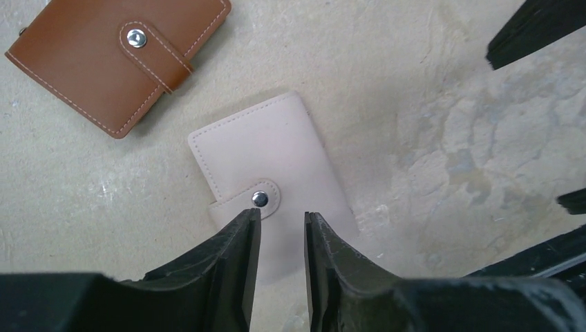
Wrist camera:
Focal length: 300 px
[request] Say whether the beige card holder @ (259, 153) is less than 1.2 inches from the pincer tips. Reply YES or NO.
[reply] NO
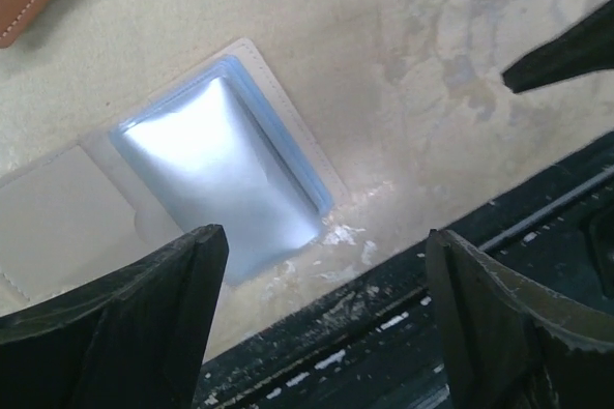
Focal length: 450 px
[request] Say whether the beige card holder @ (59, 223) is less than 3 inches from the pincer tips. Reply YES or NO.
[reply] NO
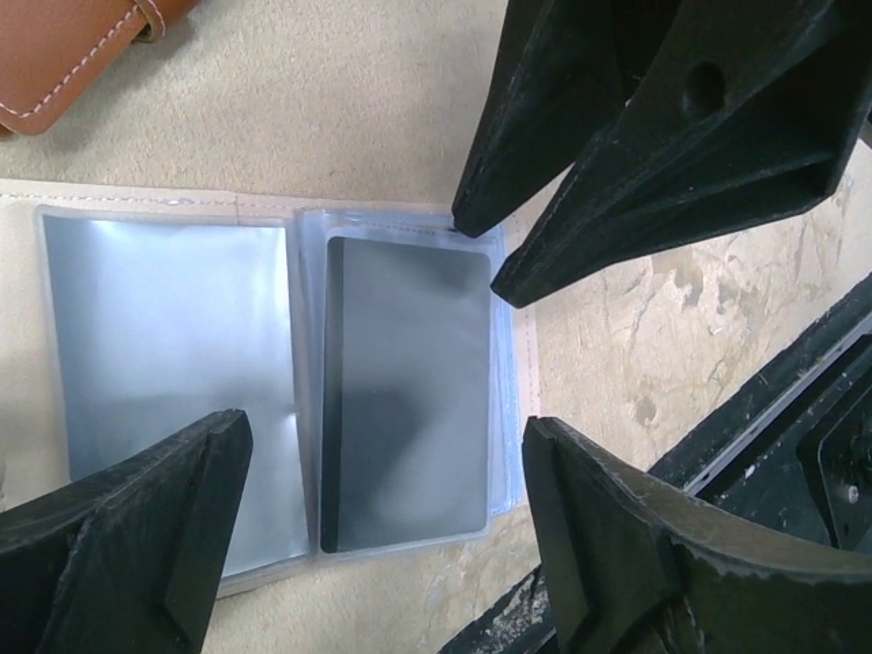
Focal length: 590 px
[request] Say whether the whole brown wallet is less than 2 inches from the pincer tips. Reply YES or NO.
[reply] NO
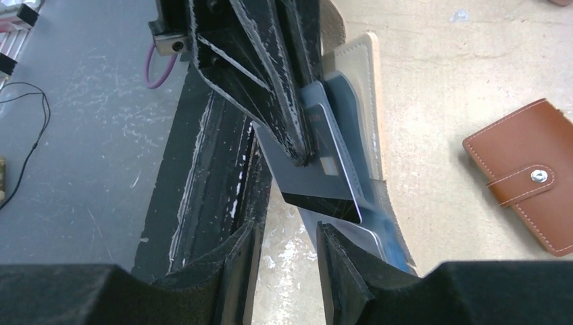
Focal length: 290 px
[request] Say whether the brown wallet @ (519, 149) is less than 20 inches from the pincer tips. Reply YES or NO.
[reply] YES
